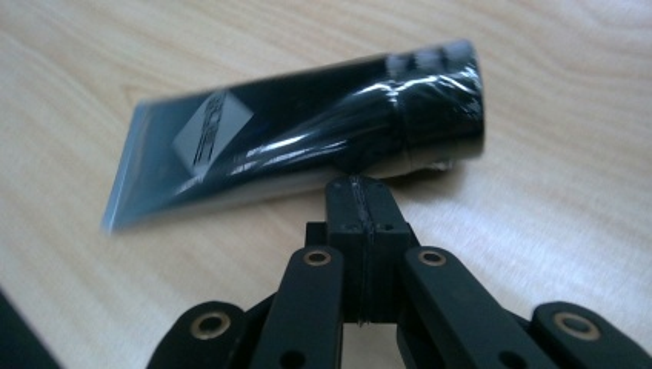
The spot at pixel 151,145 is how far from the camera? 14.1 centimetres
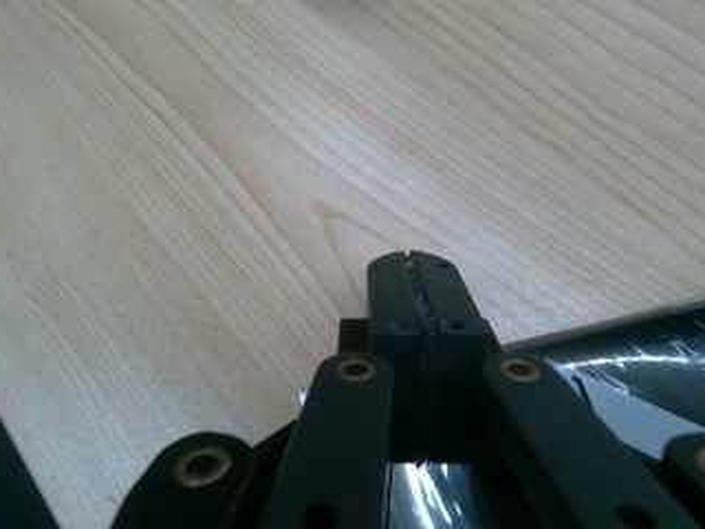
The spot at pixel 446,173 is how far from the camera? 13.1 centimetres
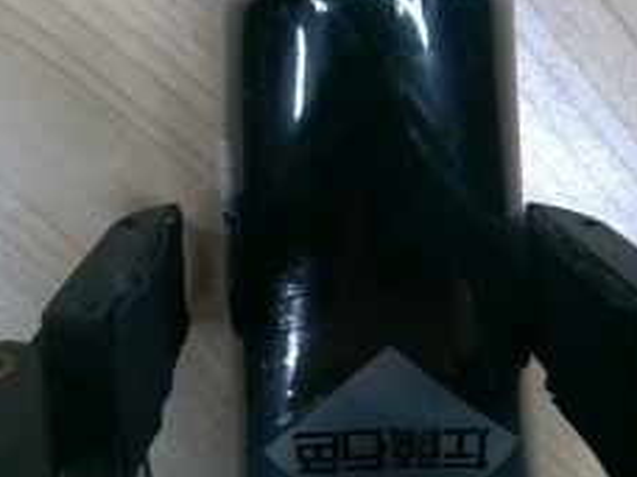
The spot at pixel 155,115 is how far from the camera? 10.5 centimetres
